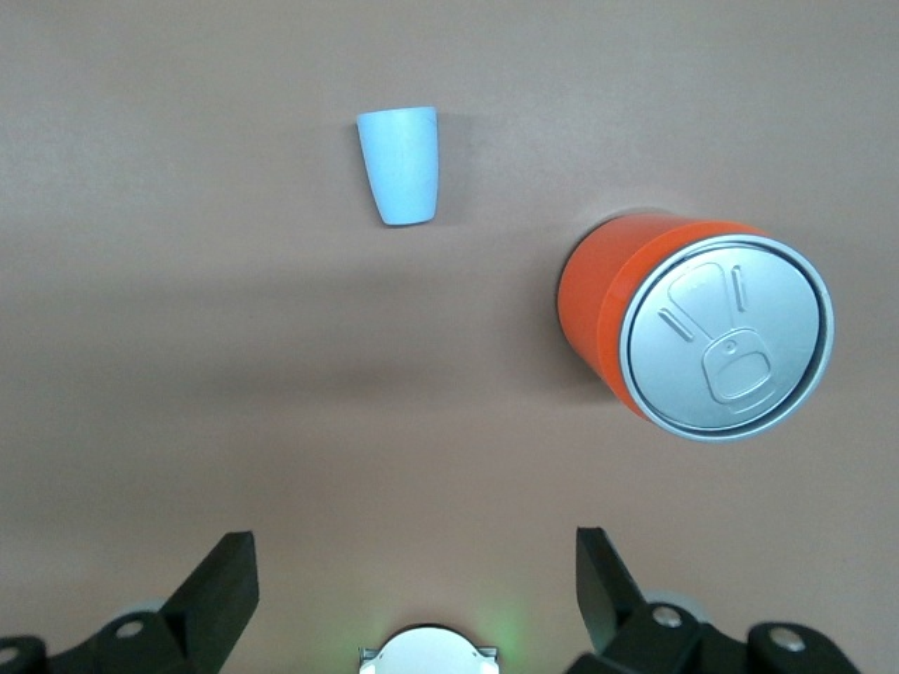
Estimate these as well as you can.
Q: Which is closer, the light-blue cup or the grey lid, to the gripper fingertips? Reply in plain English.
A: Of the light-blue cup and the grey lid, the one with less distance to the fingertips is the grey lid.
